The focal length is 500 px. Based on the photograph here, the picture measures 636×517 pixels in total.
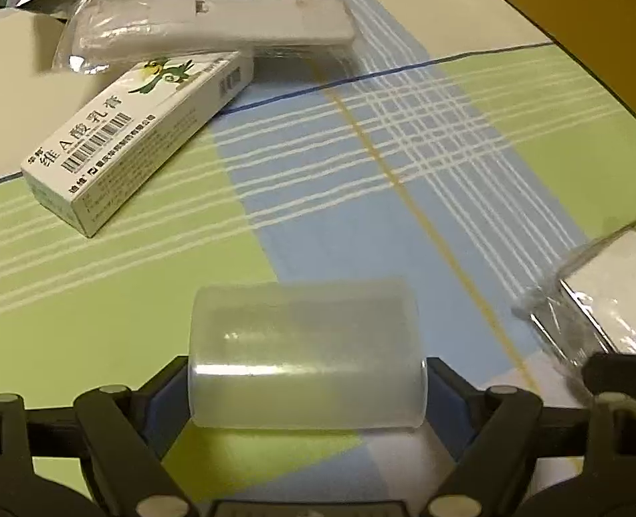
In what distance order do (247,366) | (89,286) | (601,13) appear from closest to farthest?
(247,366) → (89,286) → (601,13)

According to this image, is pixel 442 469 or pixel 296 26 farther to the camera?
pixel 296 26

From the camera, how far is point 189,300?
18.8 centimetres

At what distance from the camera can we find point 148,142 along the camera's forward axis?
0.204m

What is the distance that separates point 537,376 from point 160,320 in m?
0.148

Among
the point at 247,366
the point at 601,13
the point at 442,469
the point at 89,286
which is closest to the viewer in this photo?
the point at 247,366

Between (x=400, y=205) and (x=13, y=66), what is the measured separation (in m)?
0.248

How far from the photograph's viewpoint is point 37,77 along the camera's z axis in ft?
0.818

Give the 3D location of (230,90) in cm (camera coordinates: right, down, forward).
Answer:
(-4.4, -8.5, 24.1)

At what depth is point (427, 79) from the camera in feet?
0.892

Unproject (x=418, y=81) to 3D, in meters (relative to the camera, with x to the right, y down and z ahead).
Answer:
(0.058, -0.101, 0.270)

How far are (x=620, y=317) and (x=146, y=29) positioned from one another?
242 millimetres

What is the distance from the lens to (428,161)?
9.33 inches

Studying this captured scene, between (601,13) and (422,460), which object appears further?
(601,13)

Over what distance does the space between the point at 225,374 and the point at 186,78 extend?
0.145 metres

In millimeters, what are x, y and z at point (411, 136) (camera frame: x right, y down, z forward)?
(48, -62, 245)

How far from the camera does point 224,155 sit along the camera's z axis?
8.98 inches

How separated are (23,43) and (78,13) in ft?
0.321

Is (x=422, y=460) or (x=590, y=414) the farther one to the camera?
(x=422, y=460)

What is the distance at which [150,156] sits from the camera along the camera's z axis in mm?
210

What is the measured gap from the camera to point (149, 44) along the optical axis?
0.215m

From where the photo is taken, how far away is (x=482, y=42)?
301mm

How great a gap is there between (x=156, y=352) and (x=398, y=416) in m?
0.091
